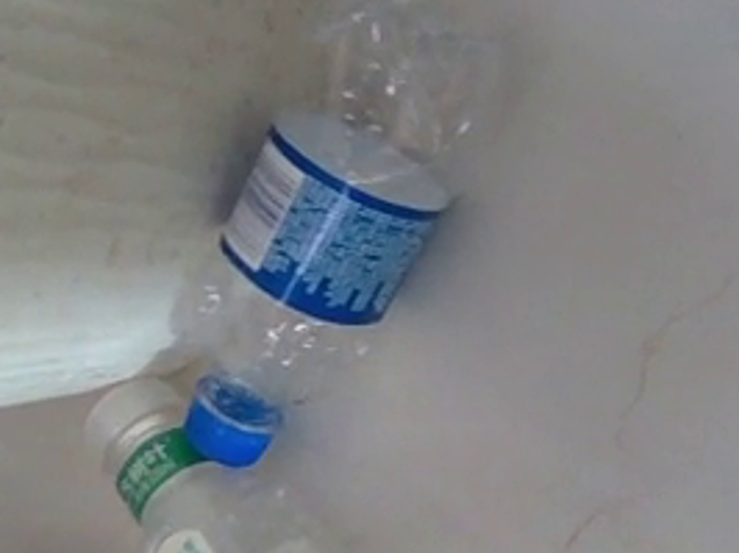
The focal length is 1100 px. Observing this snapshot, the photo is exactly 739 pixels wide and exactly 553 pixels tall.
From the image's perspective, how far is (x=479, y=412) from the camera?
13.54 inches

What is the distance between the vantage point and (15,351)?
31.7 centimetres

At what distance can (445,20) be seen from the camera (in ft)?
1.055

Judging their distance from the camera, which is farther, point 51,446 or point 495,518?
point 51,446

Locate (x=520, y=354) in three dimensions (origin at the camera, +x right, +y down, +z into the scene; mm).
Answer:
(44, 24, 337)

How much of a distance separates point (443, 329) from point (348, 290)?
42 mm

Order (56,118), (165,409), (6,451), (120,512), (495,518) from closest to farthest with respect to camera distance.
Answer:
1. (56,118)
2. (495,518)
3. (165,409)
4. (120,512)
5. (6,451)

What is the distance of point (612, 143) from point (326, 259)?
8.5cm

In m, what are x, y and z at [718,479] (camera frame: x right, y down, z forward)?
(0.090, 0.054, 0.302)

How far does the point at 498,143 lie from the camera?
34.3cm

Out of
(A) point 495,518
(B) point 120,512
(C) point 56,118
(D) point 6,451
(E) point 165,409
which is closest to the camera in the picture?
(C) point 56,118

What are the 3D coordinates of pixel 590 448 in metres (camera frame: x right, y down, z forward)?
(0.062, 0.049, 0.323)

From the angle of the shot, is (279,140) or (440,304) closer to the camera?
(279,140)

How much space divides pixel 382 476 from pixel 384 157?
0.112 metres

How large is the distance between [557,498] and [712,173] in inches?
3.90

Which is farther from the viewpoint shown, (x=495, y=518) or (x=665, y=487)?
(x=495, y=518)

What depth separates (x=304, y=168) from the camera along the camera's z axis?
313 millimetres

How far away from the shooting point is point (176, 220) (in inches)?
13.13

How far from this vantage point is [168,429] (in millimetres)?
381

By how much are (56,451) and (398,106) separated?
24.2cm

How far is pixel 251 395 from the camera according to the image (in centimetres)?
34.6

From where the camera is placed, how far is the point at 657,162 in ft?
1.035

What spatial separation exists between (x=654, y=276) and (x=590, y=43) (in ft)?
0.223
